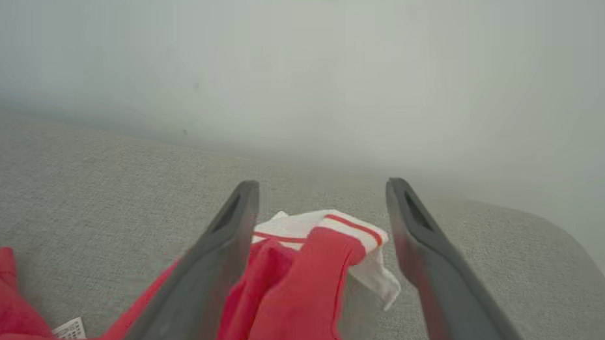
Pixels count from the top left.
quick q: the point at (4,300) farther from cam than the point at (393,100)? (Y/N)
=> N
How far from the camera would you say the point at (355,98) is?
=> roughly 16.0 inches
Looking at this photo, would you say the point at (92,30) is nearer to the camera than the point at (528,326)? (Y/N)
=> N
